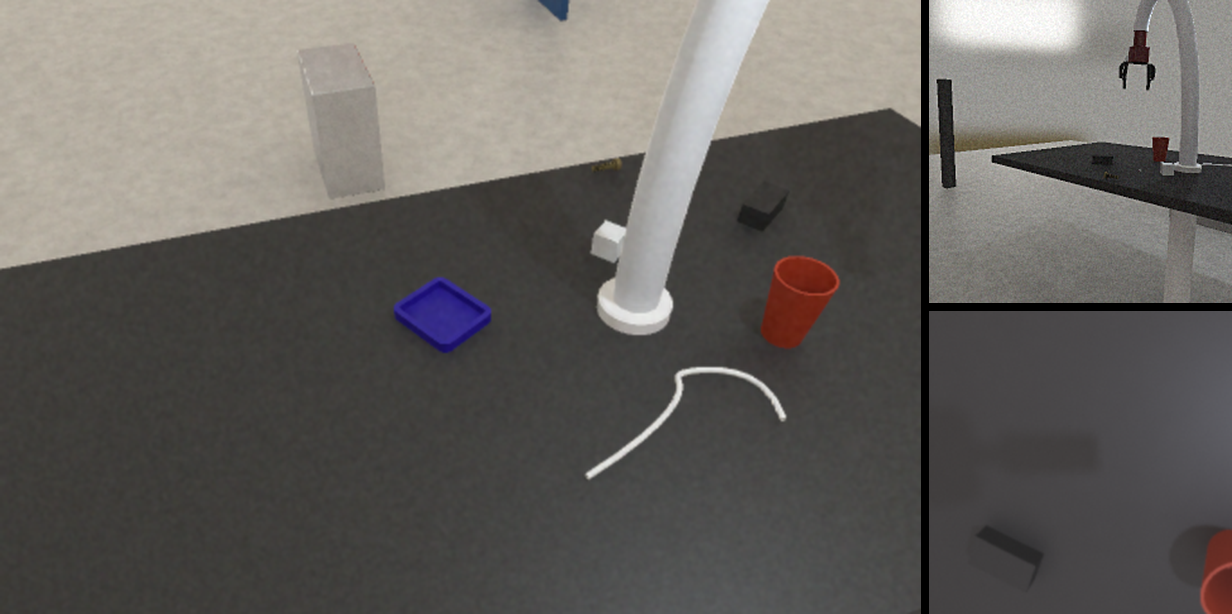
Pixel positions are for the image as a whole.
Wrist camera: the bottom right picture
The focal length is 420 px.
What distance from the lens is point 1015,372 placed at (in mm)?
423

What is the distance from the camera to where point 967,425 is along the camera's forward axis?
45.1 cm

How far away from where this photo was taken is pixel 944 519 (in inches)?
19.24

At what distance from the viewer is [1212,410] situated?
38.3cm

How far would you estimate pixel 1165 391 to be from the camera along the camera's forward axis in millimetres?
390

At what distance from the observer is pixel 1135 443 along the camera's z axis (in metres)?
0.409

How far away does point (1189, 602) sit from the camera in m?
0.438

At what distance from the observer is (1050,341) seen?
407 millimetres
